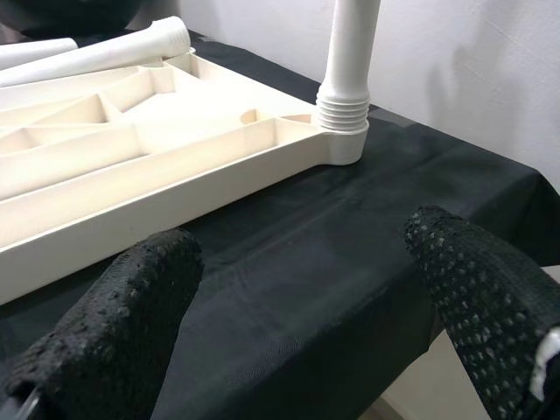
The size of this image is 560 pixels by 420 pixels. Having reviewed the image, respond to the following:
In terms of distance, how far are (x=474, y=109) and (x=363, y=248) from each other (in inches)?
10.22

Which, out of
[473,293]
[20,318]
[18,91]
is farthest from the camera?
[18,91]

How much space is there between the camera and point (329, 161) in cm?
33.5

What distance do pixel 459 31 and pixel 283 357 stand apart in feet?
1.26

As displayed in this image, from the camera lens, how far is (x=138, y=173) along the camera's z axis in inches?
10.58

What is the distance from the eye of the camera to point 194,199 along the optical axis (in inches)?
9.95

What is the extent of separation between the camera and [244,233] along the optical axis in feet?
0.83

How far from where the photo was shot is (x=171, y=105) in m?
0.42

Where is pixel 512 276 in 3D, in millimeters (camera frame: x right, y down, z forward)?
(43, 12, 66)

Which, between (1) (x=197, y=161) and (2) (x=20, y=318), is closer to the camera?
(2) (x=20, y=318)

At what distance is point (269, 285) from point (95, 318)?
162 mm

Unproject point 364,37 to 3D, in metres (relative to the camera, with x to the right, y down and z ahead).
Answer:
(0.069, -0.142, 0.289)

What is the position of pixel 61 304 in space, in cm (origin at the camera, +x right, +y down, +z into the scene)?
(-12.4, 5.3, 20.5)

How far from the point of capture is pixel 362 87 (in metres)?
0.31

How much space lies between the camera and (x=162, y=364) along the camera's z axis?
0.08 m

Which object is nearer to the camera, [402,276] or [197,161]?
[402,276]

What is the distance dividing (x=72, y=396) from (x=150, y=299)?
21 mm

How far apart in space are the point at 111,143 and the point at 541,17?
1.329 feet

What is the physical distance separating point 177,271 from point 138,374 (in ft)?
0.08

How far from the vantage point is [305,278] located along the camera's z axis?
223 mm

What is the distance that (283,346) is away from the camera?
0.19 meters

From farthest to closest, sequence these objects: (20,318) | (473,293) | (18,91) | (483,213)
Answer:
(18,91) > (483,213) > (20,318) > (473,293)

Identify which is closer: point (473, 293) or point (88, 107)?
point (473, 293)
